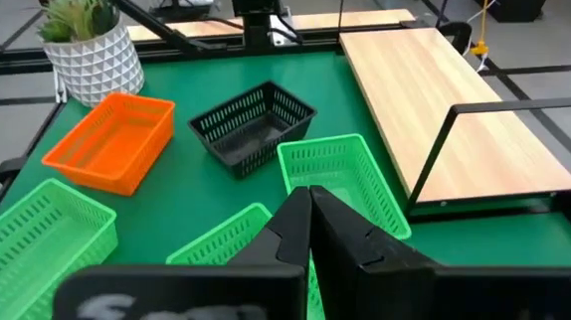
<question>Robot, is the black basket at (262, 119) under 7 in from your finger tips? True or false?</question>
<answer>False.</answer>
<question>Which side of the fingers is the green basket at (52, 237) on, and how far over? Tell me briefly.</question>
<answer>Probably 11.0 in to the left.</answer>
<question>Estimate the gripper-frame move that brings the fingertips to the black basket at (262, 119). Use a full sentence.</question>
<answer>Move 1.4 in to the left, 3.6 in down and 16.2 in forward.</answer>
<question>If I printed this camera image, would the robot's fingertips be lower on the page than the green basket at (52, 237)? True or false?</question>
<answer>False.</answer>
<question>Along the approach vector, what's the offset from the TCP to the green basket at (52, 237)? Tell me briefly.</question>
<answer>8.8 in or so.</answer>
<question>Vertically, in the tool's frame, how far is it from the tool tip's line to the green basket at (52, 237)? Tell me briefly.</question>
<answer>It's 7.2 in down.</answer>
